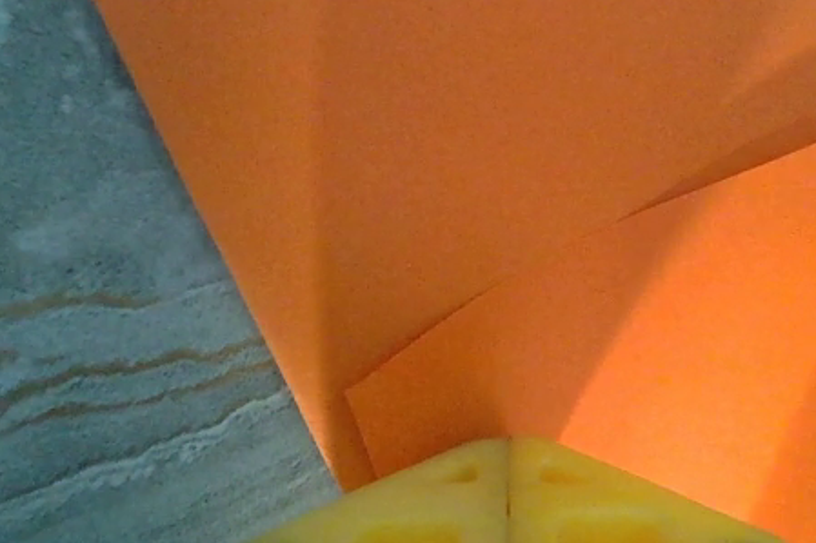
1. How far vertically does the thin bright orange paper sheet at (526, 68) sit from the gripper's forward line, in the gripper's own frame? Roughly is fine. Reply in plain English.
2 inches up in the wrist view.
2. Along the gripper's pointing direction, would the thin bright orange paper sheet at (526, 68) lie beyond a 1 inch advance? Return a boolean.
false
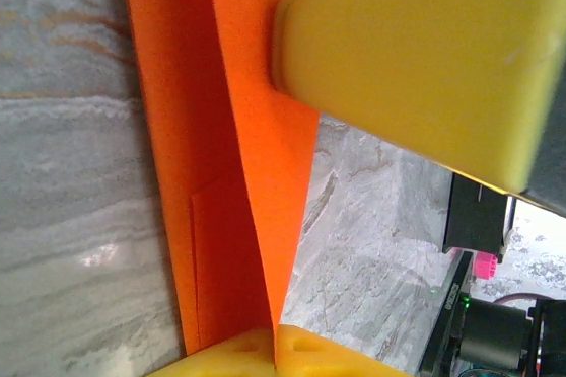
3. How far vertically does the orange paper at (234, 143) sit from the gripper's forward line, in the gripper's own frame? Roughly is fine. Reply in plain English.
2 inches up in the wrist view.
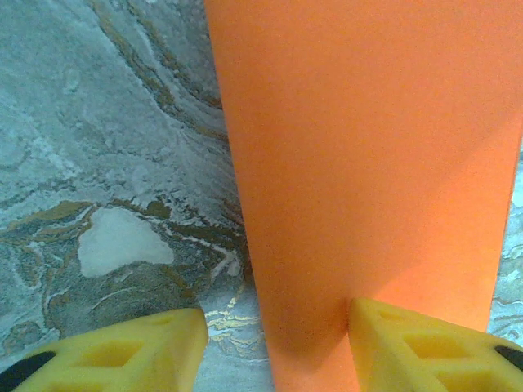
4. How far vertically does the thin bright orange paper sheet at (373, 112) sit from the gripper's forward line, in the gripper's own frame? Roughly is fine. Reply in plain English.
2 inches up in the wrist view.
